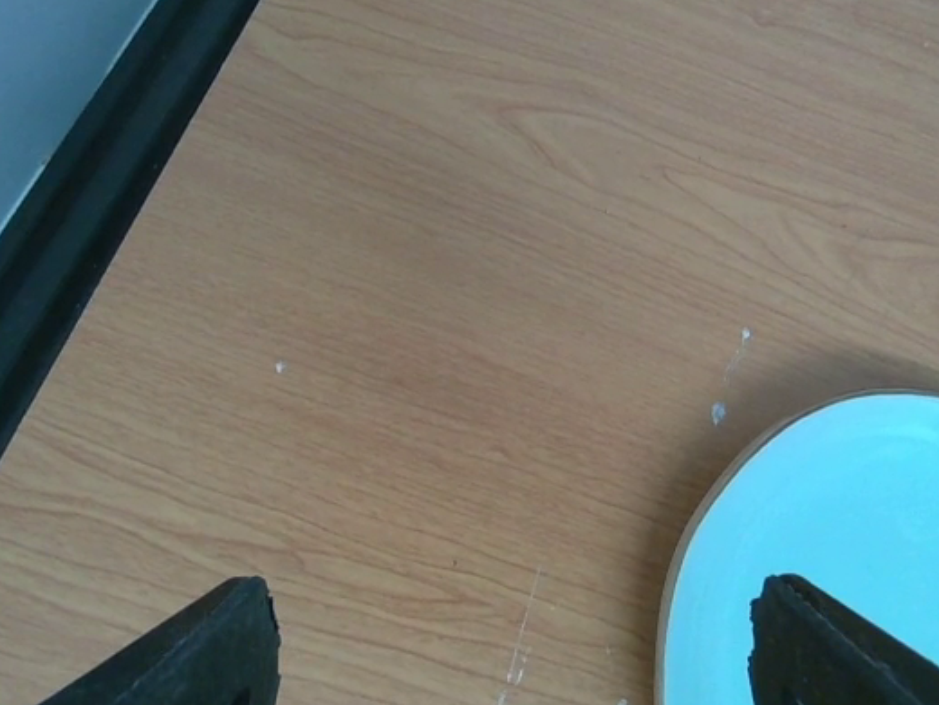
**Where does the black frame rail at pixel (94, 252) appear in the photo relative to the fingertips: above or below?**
In the photo, the black frame rail at pixel (94, 252) is above the fingertips.

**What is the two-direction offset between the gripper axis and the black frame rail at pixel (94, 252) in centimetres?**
Move 15.3 centimetres to the left and 0.0 centimetres up to align with the black frame rail at pixel (94, 252).

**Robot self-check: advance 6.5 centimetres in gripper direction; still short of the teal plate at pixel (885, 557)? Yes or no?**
yes

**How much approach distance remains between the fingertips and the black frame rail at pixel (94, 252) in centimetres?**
Close to 17.7 centimetres.

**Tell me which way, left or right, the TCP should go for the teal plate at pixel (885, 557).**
From what I can see, right.

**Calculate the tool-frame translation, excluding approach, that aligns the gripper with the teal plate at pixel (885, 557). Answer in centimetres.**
The in-plane displacement from the gripper axis to the teal plate at pixel (885, 557) amounts to 13.6 centimetres to the right and 9.9 centimetres down.

